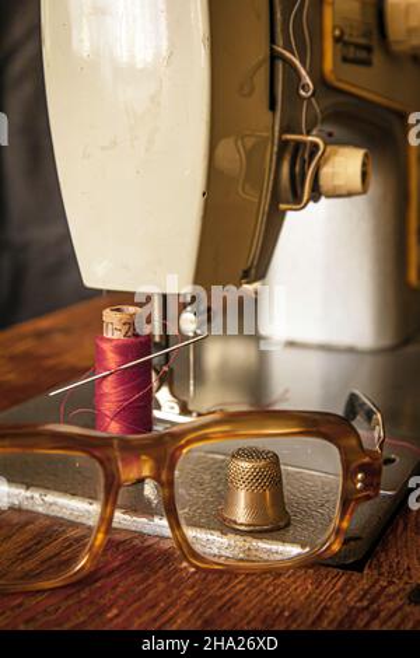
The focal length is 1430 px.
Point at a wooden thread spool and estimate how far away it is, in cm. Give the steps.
Position in the image: (125, 384)
Edges: (121, 307), (125, 433)
Size in the image = √((125 − 121)² + (433 − 307)²) = 126 px
Actual size ≈ 4.0 cm
Depth = focal length × actual size / size in the image = 1430 × 4.0 / 126 = 45.4 cm
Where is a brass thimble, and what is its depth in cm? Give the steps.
Position in the image: (255, 492)
Edges: (252, 447), (256, 531)
Size in the image = √((256 − 252)² + (531 − 447)²) = 84 px
Actual size ≈ 2.5 cm
Depth = focal length × actual size / size in the image = 1430 × 2.5 / 84 = 42.6 cm
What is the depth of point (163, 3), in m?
0.422
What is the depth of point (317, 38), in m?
0.487
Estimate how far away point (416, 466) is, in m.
0.469
